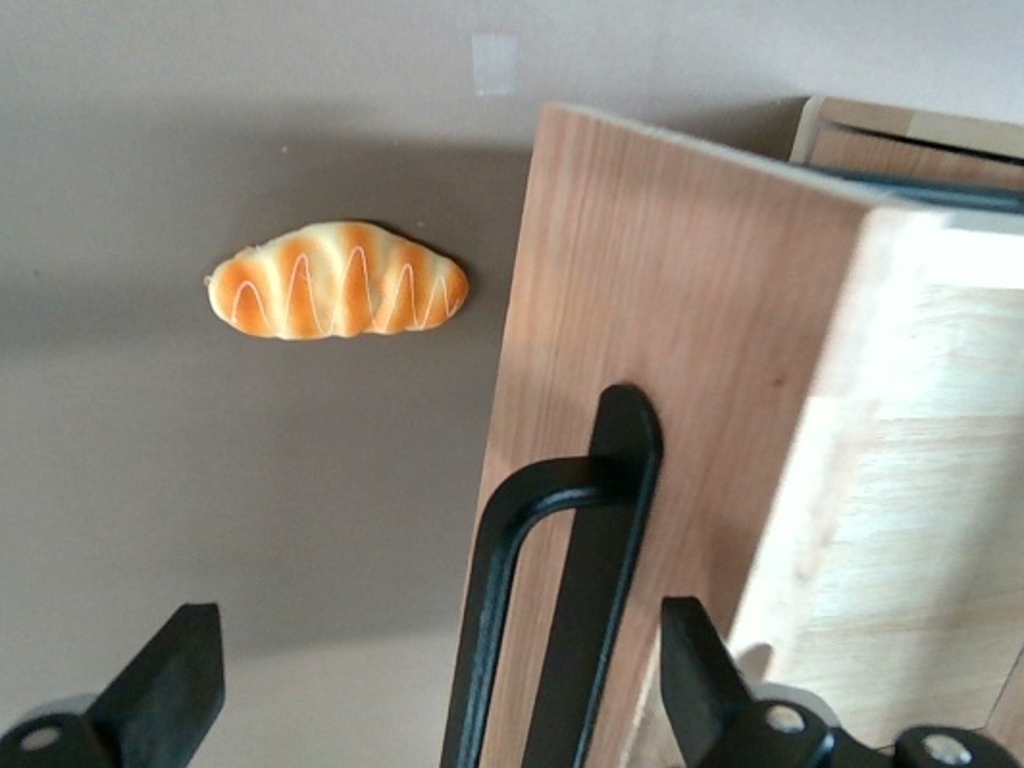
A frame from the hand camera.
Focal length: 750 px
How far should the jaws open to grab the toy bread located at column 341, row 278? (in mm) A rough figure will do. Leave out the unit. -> 57
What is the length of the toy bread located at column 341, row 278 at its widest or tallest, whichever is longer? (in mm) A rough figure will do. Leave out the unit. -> 132
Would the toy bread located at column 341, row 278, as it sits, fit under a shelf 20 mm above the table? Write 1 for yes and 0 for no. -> 0
